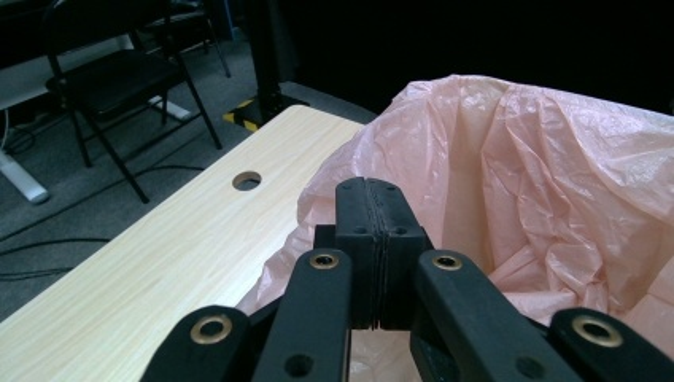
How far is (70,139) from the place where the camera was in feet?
5.856

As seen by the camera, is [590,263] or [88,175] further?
[88,175]

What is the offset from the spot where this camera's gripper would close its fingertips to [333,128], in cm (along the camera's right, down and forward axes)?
(-1.7, -13.6, 58.9)

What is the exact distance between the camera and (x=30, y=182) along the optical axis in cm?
150.0

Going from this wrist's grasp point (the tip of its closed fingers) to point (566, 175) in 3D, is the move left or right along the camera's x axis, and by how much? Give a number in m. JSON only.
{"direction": "right", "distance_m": 0.118}

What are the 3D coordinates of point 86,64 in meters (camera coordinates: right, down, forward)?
(-1.034, -0.524, 1.413)

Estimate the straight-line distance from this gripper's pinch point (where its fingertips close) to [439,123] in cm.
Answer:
13.0

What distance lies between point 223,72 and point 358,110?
1103mm

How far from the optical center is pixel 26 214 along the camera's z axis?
4.634 ft

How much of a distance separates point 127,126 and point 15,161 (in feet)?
1.630

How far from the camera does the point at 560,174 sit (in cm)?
19.2

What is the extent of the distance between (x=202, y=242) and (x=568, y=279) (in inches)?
17.72

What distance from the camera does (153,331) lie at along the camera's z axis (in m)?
0.408

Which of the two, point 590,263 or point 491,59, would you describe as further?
point 491,59

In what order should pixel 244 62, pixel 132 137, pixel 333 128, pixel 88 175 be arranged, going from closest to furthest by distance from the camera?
pixel 333 128 < pixel 88 175 < pixel 132 137 < pixel 244 62

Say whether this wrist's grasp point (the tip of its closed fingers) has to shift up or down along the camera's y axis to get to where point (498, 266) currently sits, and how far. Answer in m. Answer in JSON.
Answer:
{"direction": "down", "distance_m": 0.042}

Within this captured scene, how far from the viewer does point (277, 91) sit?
1.786 metres

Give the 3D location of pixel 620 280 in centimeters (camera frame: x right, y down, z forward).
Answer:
(15.0, 4.7, 18.1)

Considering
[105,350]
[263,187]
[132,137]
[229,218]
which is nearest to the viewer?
[105,350]

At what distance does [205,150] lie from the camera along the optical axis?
5.528 feet

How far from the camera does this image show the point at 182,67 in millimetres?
1418

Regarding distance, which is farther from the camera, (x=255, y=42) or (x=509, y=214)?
(x=255, y=42)

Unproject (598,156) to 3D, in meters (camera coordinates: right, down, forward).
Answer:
(0.138, -0.018, 0.181)

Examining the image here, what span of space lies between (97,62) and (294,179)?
1.350 m

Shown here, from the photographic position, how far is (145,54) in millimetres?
1483

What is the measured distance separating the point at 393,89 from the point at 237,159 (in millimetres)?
1019

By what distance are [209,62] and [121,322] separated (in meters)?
2.311
